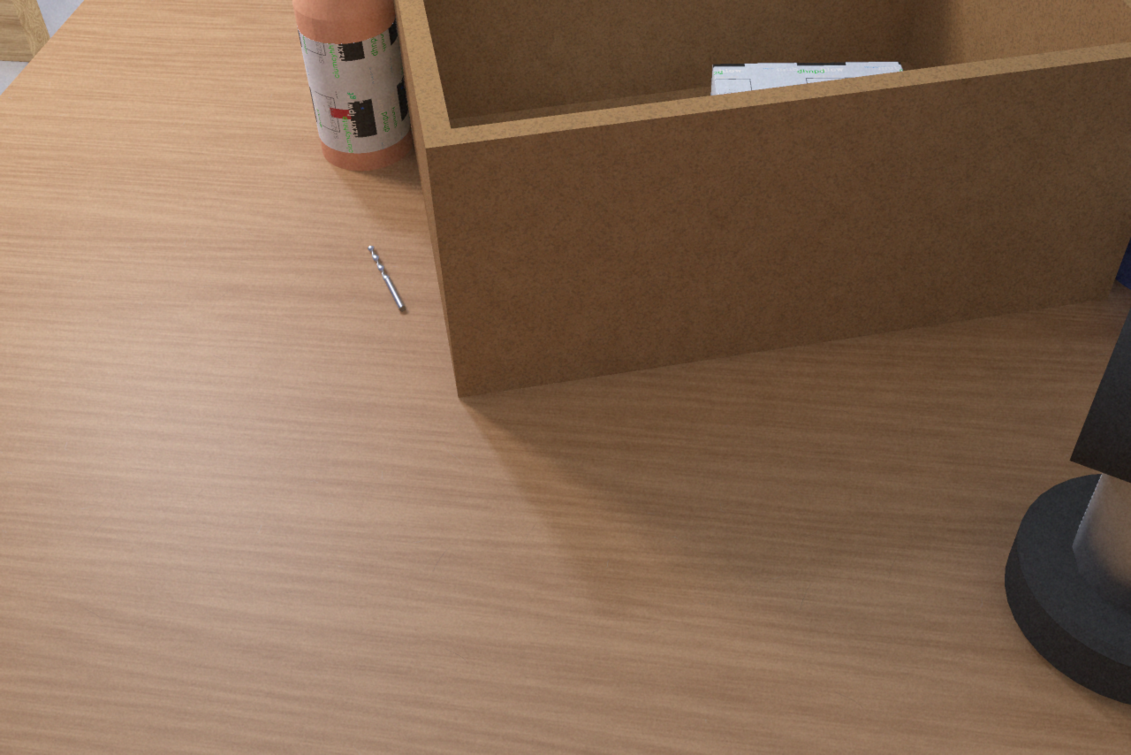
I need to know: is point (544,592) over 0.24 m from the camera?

Yes

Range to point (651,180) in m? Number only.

0.614

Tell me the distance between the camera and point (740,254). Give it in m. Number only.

0.660

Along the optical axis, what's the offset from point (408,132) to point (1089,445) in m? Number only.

-0.388

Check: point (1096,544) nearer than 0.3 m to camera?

No

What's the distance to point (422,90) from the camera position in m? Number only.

0.613

